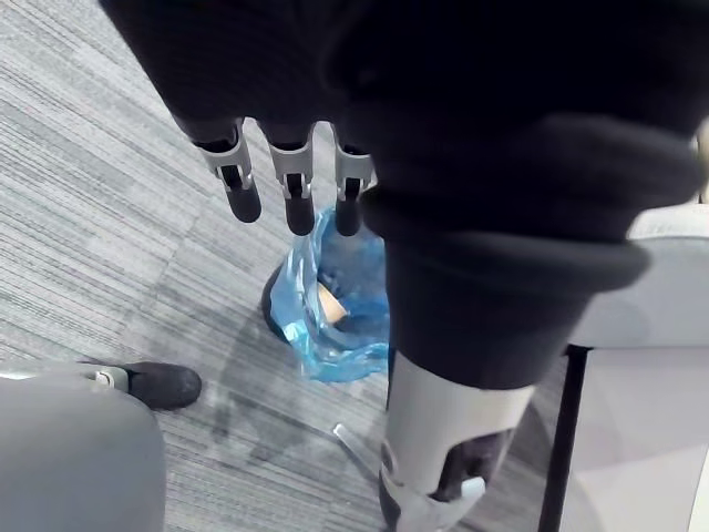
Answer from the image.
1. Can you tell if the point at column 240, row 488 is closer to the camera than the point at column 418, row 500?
no
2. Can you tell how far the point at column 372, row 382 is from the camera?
70.1 centimetres
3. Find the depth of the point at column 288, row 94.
7.2 centimetres
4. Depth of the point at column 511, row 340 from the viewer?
5.2 centimetres
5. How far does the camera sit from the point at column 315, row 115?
8.0 centimetres
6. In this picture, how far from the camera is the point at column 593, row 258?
4.6 centimetres
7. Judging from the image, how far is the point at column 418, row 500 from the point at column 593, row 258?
6.5 centimetres
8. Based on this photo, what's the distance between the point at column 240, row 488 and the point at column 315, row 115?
63.6 centimetres
